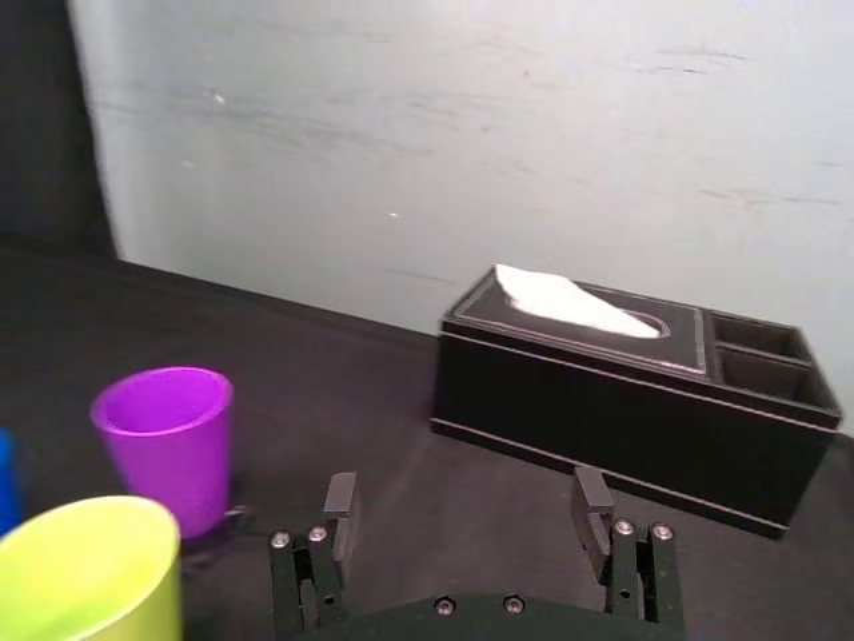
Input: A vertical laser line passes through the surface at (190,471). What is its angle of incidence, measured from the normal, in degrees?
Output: 83
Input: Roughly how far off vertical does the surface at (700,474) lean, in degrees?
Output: 1
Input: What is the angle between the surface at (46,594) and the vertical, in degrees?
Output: 12
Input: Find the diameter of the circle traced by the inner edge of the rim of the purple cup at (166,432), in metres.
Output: 0.06
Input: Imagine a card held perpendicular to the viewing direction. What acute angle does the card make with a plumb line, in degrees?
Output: 26
